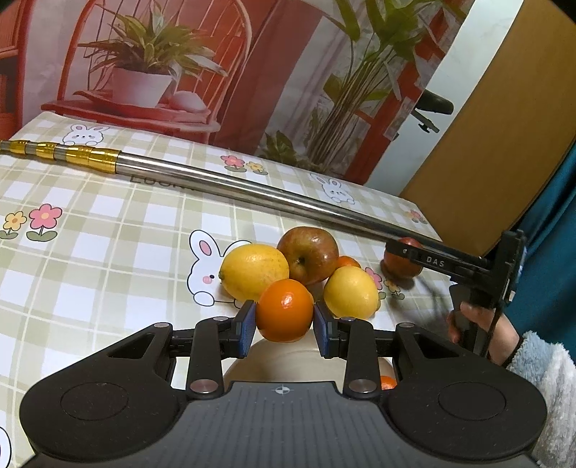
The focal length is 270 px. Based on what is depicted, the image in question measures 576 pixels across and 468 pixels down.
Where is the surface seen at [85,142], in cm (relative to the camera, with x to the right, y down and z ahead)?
(-29.4, -14.9, 30.3)

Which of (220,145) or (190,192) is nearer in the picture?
(190,192)

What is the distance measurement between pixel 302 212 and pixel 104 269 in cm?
26.6

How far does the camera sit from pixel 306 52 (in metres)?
0.504

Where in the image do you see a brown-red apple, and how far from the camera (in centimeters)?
(308,254), 26.2 centimeters

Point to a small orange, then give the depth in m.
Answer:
(346, 261), 0.300 m

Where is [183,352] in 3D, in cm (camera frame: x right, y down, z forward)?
(-3.7, 4.2, 9.1)

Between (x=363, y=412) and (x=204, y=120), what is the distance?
25.70 inches

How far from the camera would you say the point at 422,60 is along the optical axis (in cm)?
54.9

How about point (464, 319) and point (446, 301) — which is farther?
point (446, 301)

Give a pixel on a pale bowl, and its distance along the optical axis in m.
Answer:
[288,360], 0.213 m

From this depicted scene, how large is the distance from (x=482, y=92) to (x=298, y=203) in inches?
23.78

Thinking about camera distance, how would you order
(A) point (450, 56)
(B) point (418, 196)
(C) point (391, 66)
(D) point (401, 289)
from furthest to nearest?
1. (A) point (450, 56)
2. (B) point (418, 196)
3. (C) point (391, 66)
4. (D) point (401, 289)

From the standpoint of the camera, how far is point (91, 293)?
0.182 metres

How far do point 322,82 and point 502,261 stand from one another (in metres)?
0.564

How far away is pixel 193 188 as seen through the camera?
1.070 feet

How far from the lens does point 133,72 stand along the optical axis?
42.7 centimetres

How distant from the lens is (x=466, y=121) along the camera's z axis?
526 mm

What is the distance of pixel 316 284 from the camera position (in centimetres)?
30.4

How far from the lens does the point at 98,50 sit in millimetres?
354
